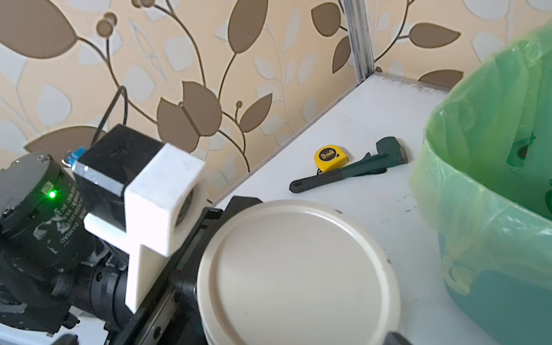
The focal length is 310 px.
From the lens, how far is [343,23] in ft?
2.622

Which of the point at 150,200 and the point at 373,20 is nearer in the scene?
the point at 150,200

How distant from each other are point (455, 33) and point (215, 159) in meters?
0.541

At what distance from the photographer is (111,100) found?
1.842ft

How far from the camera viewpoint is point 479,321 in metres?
0.371

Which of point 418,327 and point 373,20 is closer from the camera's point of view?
point 418,327

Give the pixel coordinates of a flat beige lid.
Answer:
[299, 288]

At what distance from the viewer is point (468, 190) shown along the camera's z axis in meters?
0.253

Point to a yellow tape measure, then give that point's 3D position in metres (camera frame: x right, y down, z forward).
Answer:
[328, 157], at (0.103, -0.029, 0.666)

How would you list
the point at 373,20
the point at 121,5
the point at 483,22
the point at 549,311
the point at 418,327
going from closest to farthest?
the point at 549,311 → the point at 418,327 → the point at 121,5 → the point at 483,22 → the point at 373,20

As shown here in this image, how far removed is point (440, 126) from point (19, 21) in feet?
2.000

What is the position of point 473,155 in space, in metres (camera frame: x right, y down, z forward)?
(0.196, -0.015, 0.352)

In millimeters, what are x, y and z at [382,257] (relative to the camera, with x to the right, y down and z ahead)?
(46, 36, 147)

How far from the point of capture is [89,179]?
0.113 metres

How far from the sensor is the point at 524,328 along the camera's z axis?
12.64 inches

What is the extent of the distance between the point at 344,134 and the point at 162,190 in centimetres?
64.8

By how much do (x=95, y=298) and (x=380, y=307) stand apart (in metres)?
0.166

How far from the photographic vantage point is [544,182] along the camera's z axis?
41.3 centimetres

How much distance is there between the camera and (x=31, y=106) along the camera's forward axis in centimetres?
49.0
